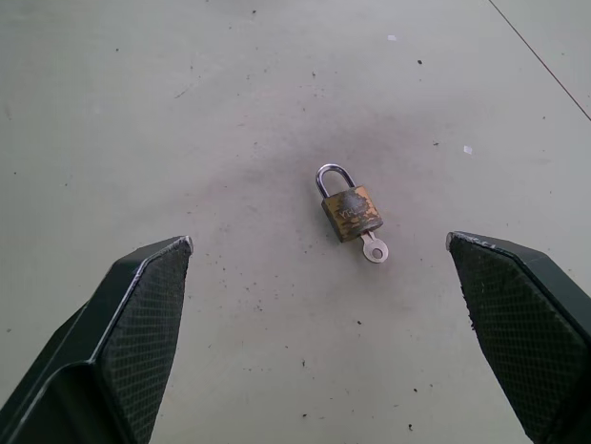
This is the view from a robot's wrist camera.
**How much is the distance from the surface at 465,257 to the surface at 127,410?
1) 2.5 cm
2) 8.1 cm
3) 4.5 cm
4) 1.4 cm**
2) 8.1 cm

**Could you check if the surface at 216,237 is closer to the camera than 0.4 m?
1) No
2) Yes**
2) Yes

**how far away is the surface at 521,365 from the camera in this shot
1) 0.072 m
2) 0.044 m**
1) 0.072 m

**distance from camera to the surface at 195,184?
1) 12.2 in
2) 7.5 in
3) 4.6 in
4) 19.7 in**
2) 7.5 in

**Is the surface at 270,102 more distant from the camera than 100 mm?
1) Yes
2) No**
1) Yes

